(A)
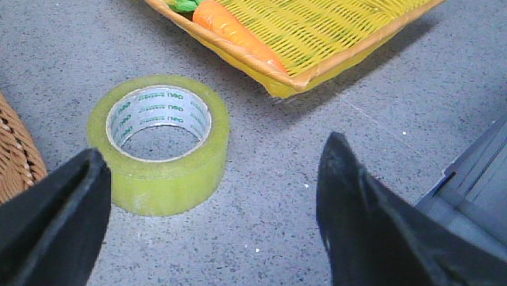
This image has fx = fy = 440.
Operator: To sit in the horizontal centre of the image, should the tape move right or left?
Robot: Right.
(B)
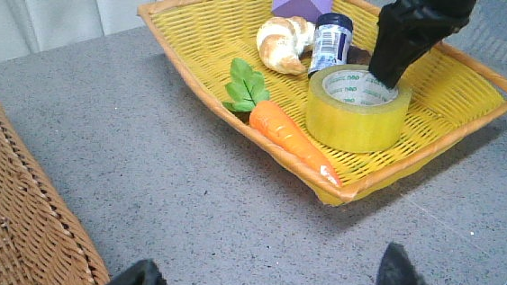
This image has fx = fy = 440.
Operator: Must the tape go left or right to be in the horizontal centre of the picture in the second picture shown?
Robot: Left.
